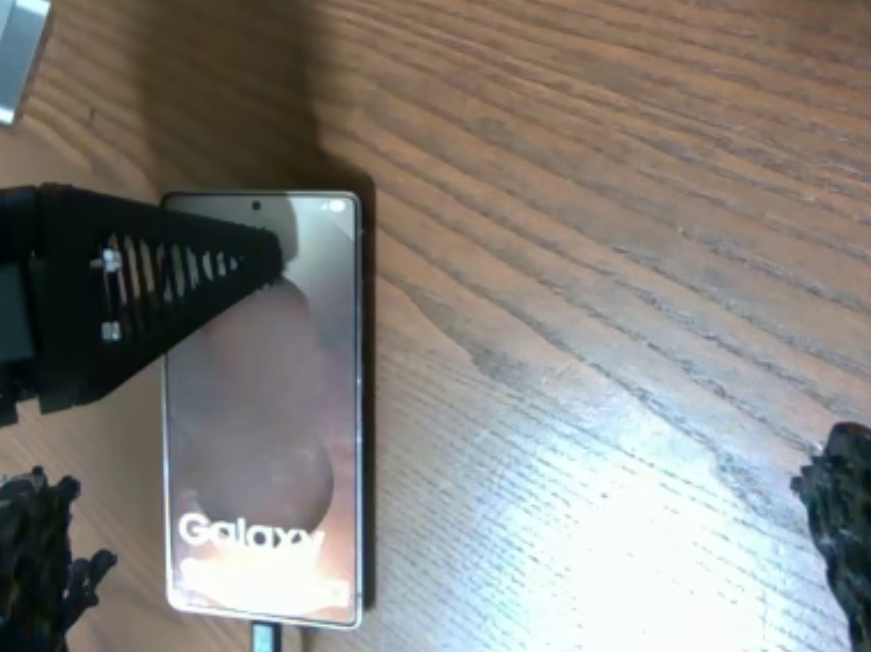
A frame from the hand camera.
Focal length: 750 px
**Tell me the gap between the fingertips and the phone at [263, 374]. A rough figure will do.**
About 196 millimetres

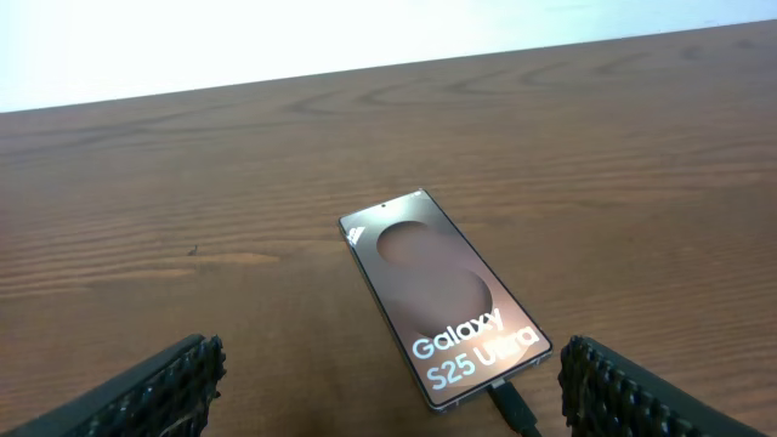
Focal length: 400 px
**Tell me the gap between the fingertips and the phone at [470, 339]. A rough figure will do.**
About 144 millimetres

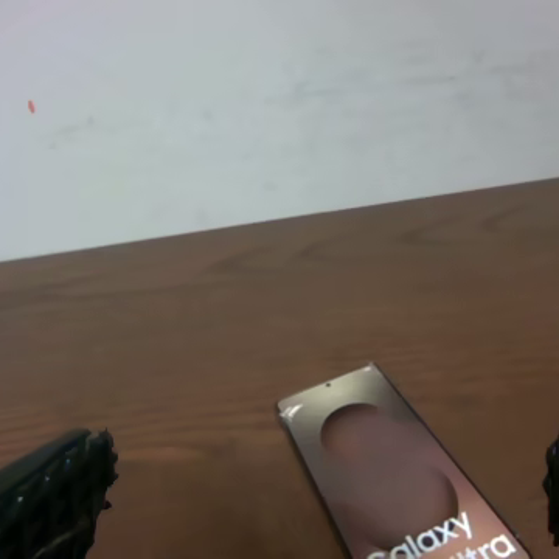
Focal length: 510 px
**Tell me the gap between the fingertips and the phone at [410, 511]. A rough figure will do.**
About 192 millimetres

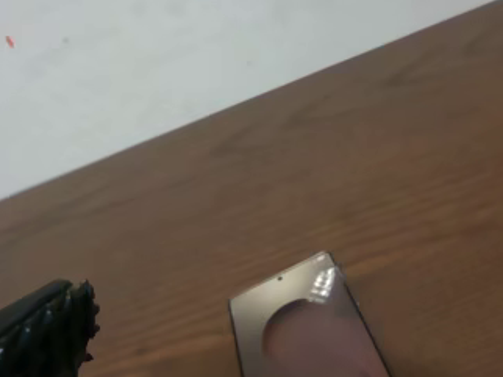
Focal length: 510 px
**Tell me the gap between the fingertips and the phone at [314, 369]. A rough figure will do.**
About 209 millimetres

